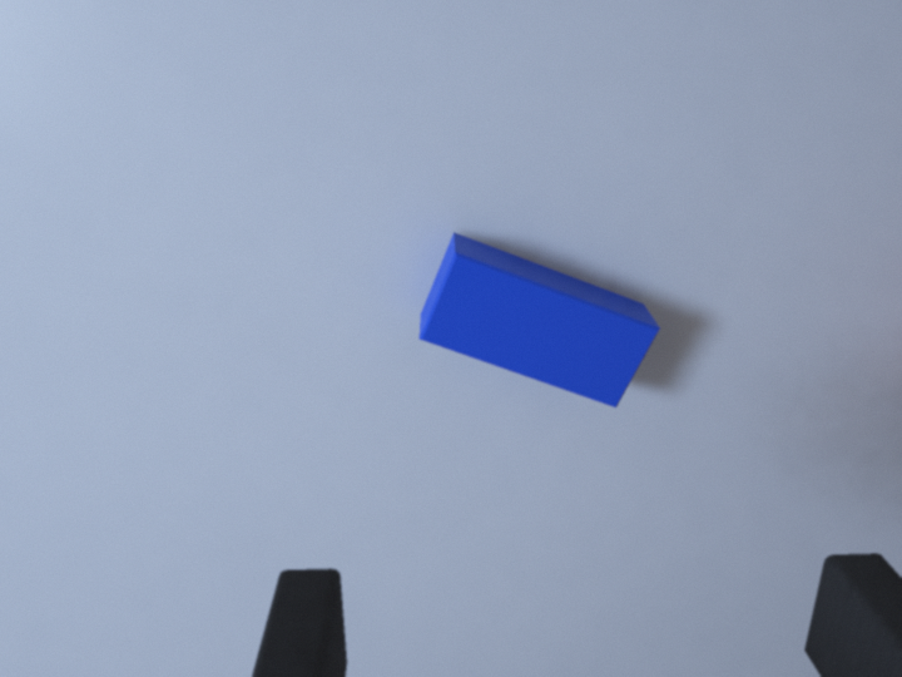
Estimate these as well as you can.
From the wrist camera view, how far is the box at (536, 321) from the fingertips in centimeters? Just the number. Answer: 10.9
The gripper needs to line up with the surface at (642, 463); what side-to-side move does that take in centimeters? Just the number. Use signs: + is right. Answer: +5.2
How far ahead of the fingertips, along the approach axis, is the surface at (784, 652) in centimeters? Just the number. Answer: 13.4
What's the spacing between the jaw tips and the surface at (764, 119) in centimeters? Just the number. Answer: 16.0
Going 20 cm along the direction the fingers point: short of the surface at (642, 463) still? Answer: No.
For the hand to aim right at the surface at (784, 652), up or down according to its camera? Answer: down
